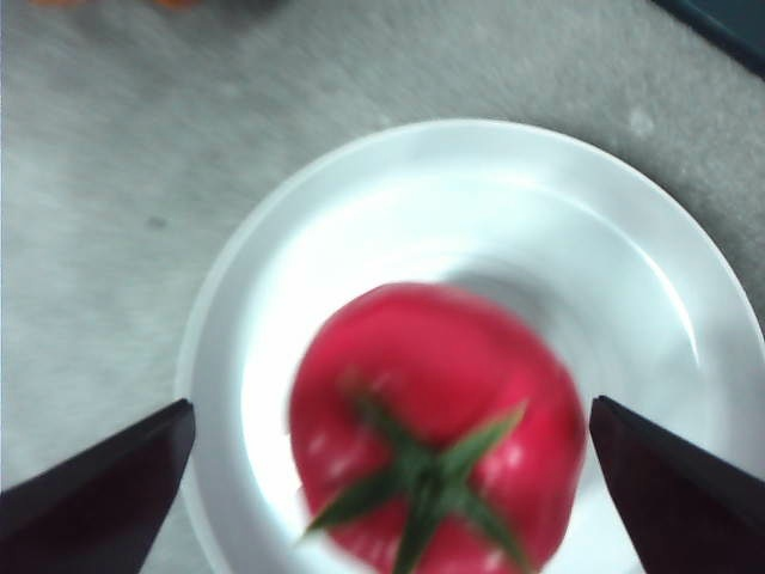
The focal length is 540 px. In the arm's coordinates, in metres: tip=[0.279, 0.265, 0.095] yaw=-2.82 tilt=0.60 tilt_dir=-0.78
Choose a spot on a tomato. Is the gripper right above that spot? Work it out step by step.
Tomato: at (432, 364)
Going straight down, the gripper lands at: (396, 414)
Error right in the picture: about 0.009 m
Error up in the picture: about 0.012 m
Picture right, in the arm's axes = (cos(yaw), sin(yaw)) = (cos(-2.82), sin(-2.82)) = (-0.949, -0.316)
Picture up, in the arm's axes = (-sin(yaw), cos(yaw)) = (0.316, -0.949)
Move = error right * picture right + error up * picture up = 0.009 * (-0.949, -0.316) + 0.012 * (0.316, -0.949) = (-0.005, -0.014) m
Target = tip + move = (0.279, 0.265) + (-0.005, -0.014) = (0.274, 0.251) m
Distance to move = sqrt((-0.005)^2 + (-0.014)^2) = 0.015 m
Lined up (within 0.02 m)? 0.015 < 0.02, so yes
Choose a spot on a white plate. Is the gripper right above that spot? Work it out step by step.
White plate: at (519, 214)
Going straight down, the gripper lands at: (396, 414)
Error right in the picture: about 0.025 m
Error up in the picture: about 0.063 m
Picture right, in the arm's axes = (cos(yaw), sin(yaw)) = (cos(-2.82), sin(-2.82)) = (-0.949, -0.316)
Picture up, in the arm's axes = (-sin(yaw), cos(yaw)) = (0.316, -0.949)
Move = error right * picture right + error up * picture up = 0.025 * (-0.949, -0.316) + 0.063 * (0.316, -0.949) = (-0.004, -0.068) m
Target = tip + move = (0.279, 0.265) + (-0.004, -0.068) = (0.275, 0.197) m
Distance to move = sqrt((-0.004)^2 + (-0.068)^2) = 0.068 m
Lined up (within 0.02 m)? 0.068 >= 0.02, so no
